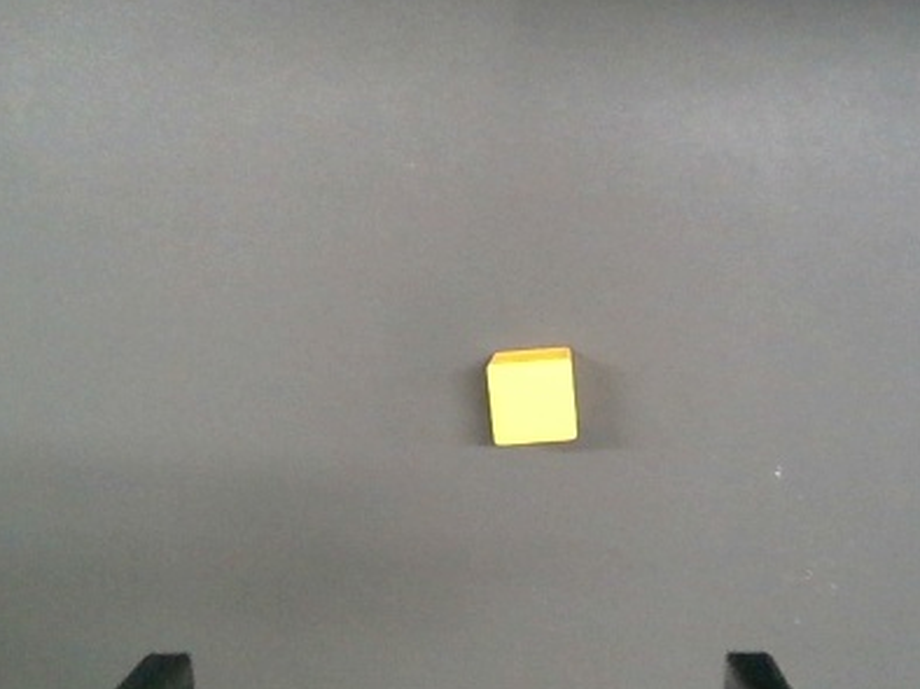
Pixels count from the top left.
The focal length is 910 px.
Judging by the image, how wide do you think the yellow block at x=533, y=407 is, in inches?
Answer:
1.9 inches wide.
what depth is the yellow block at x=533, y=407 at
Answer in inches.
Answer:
The camera is 21.3 inches from the yellow block at x=533, y=407.
